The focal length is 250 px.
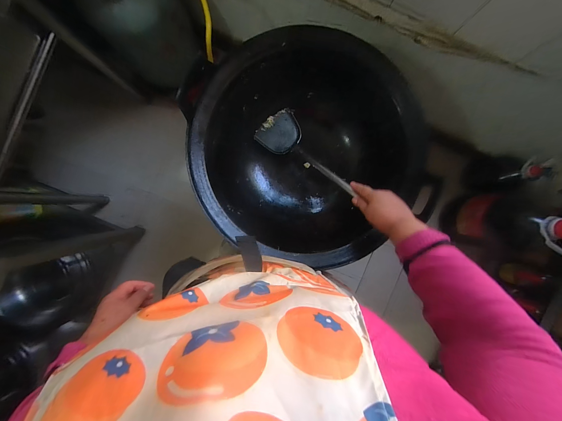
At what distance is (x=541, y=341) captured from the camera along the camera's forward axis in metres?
0.259

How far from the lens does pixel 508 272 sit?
4.006ft

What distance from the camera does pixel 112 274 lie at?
1173 mm

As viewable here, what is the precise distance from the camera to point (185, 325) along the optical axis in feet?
0.716

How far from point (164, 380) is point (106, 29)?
1159 mm

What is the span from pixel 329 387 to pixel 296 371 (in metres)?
0.023

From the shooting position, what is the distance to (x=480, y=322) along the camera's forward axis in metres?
0.290

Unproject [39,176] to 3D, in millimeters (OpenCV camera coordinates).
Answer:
(-1079, -150, 1133)

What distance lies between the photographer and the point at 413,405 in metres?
0.169

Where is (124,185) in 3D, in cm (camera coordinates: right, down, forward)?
(-80.0, -12.8, 129.6)

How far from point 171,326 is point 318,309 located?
12.9 cm

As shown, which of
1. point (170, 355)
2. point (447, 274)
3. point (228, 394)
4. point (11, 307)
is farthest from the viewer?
point (11, 307)

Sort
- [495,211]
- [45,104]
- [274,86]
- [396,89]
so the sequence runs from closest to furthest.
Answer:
[396,89]
[274,86]
[45,104]
[495,211]

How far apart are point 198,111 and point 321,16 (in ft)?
1.751

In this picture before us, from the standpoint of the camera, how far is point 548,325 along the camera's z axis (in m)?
1.048

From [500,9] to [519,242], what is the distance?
0.975m

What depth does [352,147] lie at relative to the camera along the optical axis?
0.764m

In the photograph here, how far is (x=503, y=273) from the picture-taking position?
1.253 metres

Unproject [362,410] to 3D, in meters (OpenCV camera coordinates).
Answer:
(0.052, 0.128, 0.163)

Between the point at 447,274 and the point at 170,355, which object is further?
the point at 447,274

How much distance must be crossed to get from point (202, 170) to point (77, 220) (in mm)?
985

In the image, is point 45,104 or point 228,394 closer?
point 228,394

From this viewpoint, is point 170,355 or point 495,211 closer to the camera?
point 170,355
